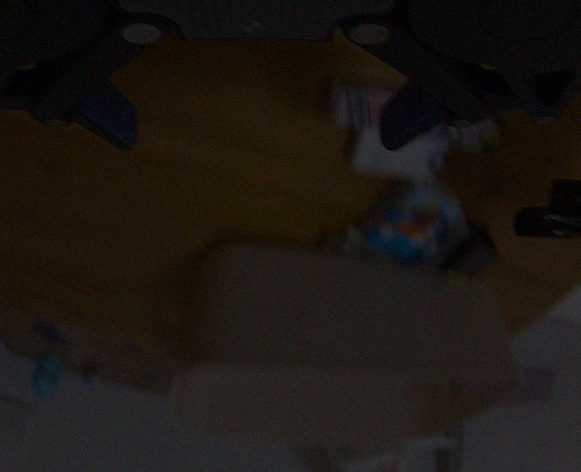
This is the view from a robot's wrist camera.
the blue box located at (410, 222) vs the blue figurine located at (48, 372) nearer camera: the blue box
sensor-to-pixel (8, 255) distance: 338 millimeters
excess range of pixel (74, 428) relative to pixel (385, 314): 244 millimeters
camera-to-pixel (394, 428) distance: 408 millimeters
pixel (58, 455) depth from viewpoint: 476 millimeters
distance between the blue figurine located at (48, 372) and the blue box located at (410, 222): 564 millimeters
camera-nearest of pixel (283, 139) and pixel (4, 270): pixel (283, 139)
